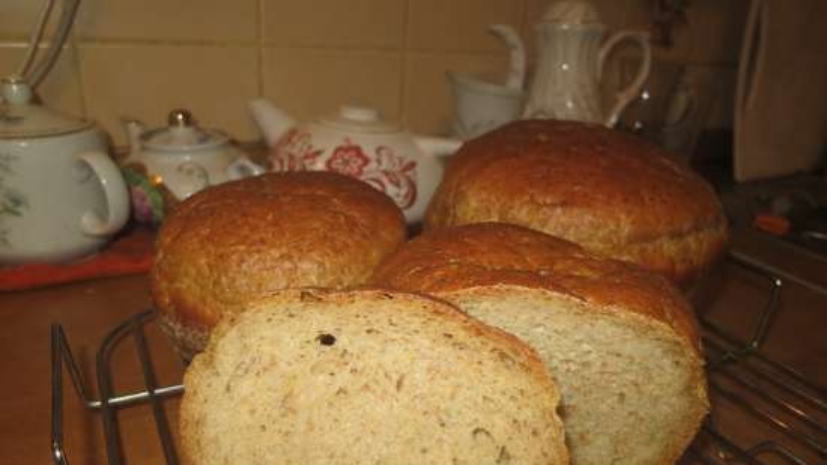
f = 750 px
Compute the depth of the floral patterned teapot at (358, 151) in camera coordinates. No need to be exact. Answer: About 73 cm.
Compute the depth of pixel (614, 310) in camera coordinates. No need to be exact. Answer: About 44 cm.
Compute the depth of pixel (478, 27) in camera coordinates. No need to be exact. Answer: About 97 cm.
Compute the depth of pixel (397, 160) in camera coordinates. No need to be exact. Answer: About 74 cm.
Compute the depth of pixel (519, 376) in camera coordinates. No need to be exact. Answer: About 41 cm.
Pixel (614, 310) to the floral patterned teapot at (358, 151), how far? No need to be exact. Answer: Close to 36 cm.
